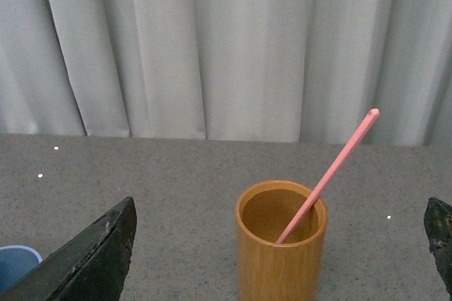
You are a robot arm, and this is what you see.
Does the blue cup at (x=17, y=260) lie on the left-hand or right-hand side of the gripper?
=> left
Say the depth of the blue cup at (x=17, y=260). No need to be exact.
=> 31 centimeters
